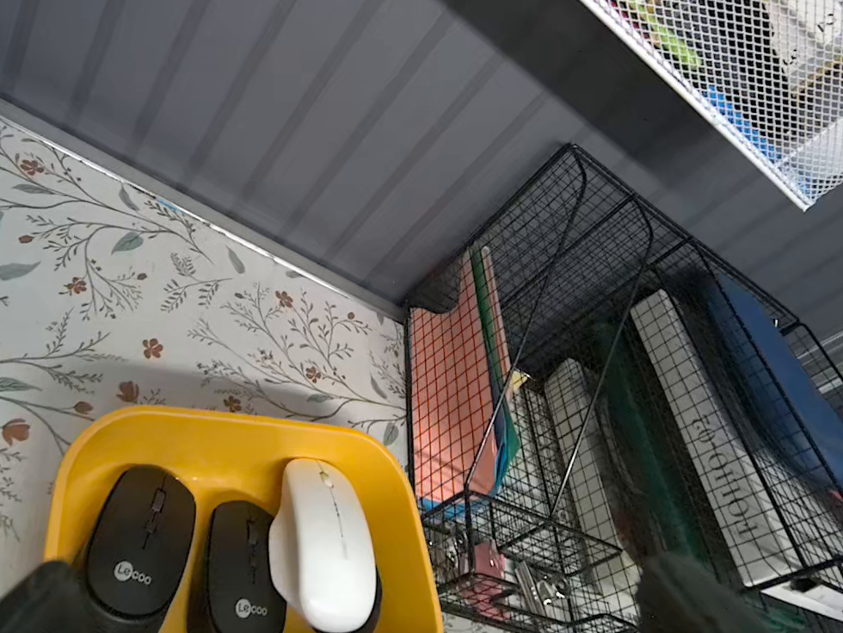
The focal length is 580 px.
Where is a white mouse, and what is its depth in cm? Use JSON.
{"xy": [324, 573], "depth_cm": 35.5}
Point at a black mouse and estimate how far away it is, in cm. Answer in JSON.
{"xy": [135, 555], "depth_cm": 32.4}
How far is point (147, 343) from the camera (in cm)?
44.5
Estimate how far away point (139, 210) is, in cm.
51.5
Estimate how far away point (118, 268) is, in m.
0.468
